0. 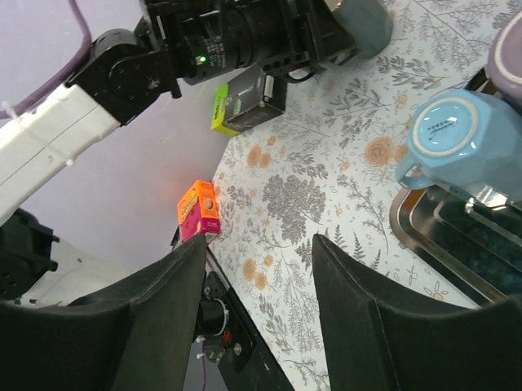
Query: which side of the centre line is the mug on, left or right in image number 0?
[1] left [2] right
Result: [2] right
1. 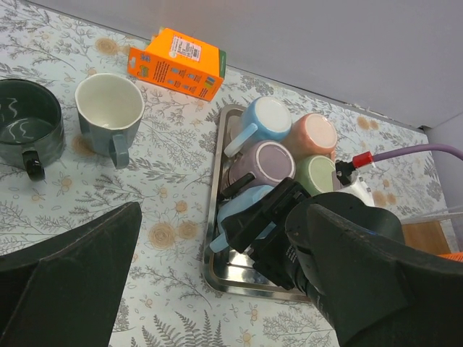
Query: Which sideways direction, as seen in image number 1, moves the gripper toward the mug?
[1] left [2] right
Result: [1] left
